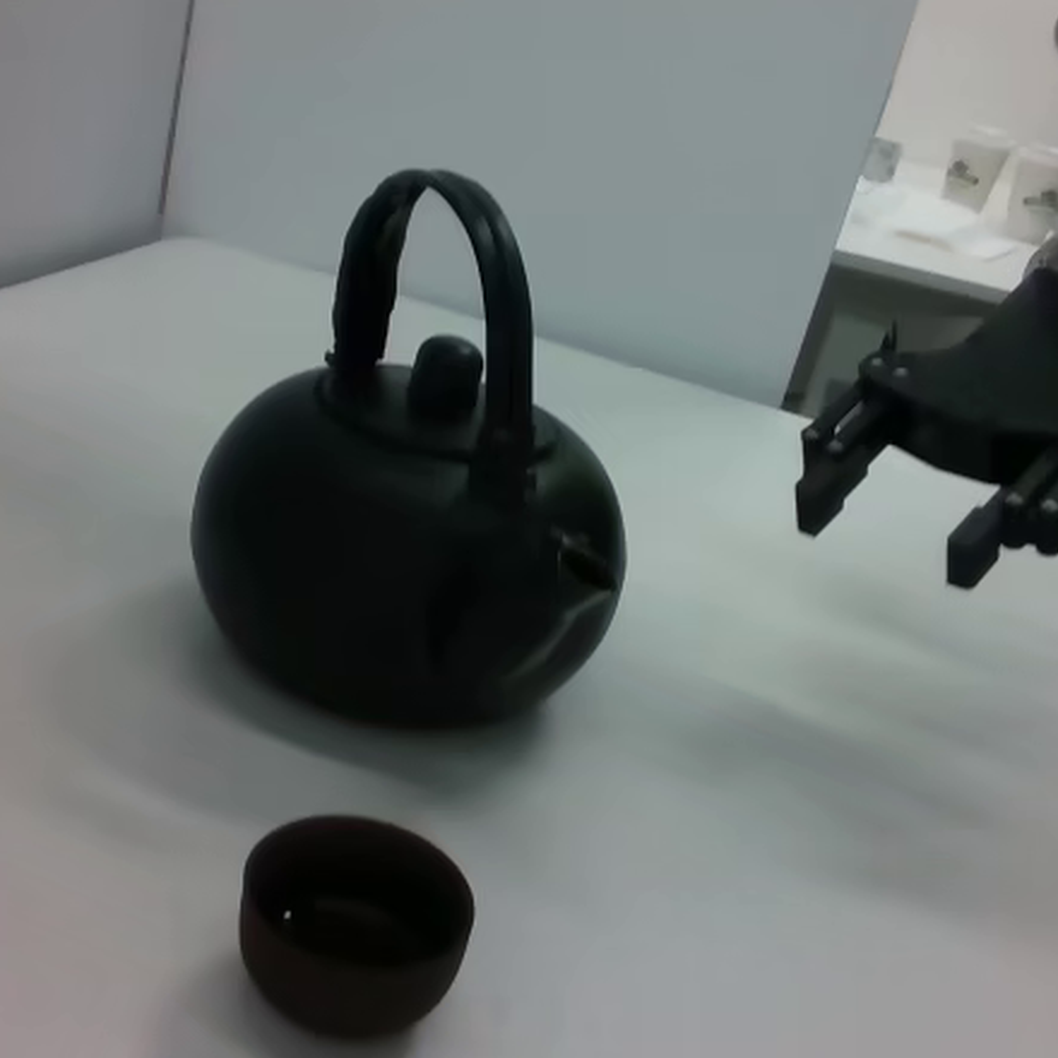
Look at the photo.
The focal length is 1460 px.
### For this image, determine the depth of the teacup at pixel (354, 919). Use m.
about 0.351 m

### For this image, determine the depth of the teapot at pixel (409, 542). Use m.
about 0.396 m

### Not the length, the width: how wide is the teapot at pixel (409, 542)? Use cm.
about 11.8 cm

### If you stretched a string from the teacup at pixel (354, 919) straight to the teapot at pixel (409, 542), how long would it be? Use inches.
about 3.9 in

